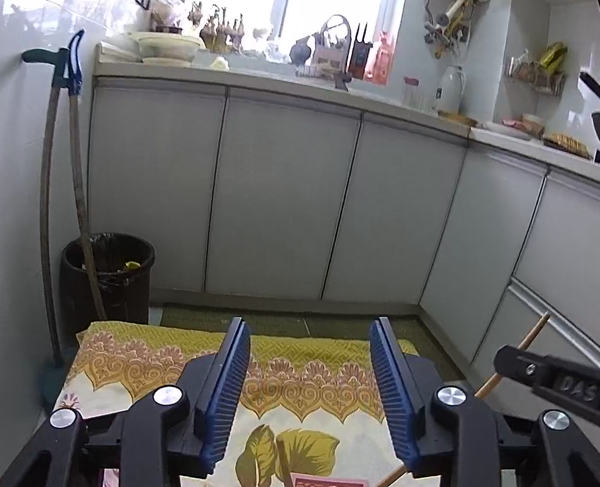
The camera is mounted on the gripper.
Please give distance of the point at (411,26) from the point at (328,406). [centimetres] Tell me briefly. Answer: The 3D distance between the point at (411,26) and the point at (328,406) comes to 165 cm.
Please give distance of the point at (538,17) from the point at (484,37). [centimetres] Tell me briefly. Answer: The 3D distance between the point at (538,17) and the point at (484,37) comes to 32 cm.
Please give distance of the point at (470,37) from the point at (425,0). [centimetres] Tell me briefly. Answer: The 3D distance between the point at (470,37) and the point at (425,0) comes to 30 cm.
Less than 69 cm between the lens and the point at (328,406)? Answer: Yes
Depth to the point at (470,37), please. [centimetres] Tell me briefly. Answer: In camera coordinates, the point at (470,37) has a depth of 145 cm.
